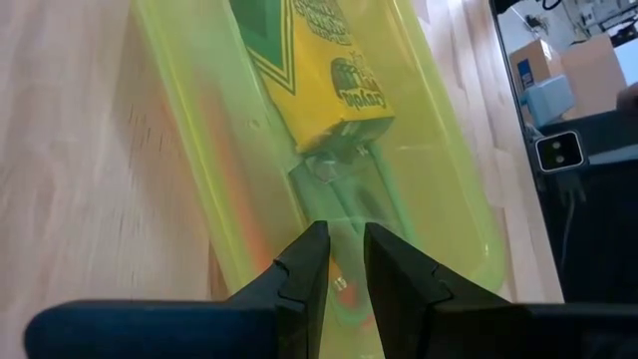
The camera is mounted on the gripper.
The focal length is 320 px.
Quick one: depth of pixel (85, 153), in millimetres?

About 124 mm.

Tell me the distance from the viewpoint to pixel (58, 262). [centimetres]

About 11.1 cm.

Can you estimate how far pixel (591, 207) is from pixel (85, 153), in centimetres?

About 50.4 cm.

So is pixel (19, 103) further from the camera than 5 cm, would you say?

Yes.

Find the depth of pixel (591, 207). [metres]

About 0.393 m.

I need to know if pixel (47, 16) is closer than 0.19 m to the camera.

Yes.

